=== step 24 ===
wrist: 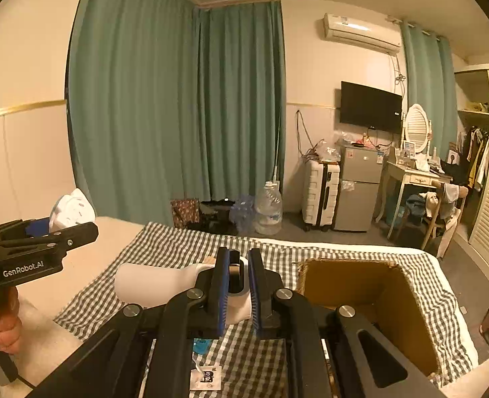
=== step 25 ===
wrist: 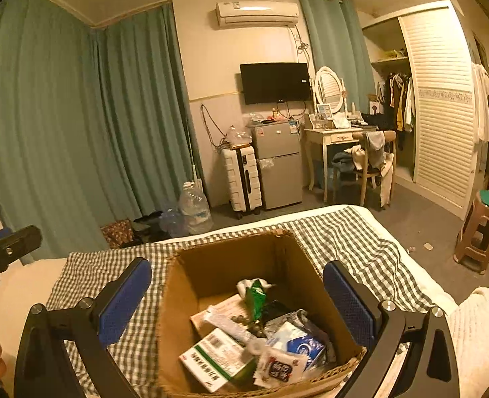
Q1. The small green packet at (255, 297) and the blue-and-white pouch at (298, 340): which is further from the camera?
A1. The small green packet

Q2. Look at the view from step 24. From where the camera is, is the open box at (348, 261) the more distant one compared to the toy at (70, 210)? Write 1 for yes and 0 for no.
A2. 1

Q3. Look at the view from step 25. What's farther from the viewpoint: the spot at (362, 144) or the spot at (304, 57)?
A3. The spot at (304, 57)

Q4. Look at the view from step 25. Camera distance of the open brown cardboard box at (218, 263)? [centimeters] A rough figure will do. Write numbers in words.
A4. Thirty-seven centimetres

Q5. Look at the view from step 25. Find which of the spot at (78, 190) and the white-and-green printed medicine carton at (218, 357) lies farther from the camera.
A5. The spot at (78, 190)

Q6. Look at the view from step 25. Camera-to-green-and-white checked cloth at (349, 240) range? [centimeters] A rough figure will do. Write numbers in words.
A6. Fifty centimetres

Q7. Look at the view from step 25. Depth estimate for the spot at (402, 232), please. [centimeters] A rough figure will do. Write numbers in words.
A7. One hundred twenty-three centimetres

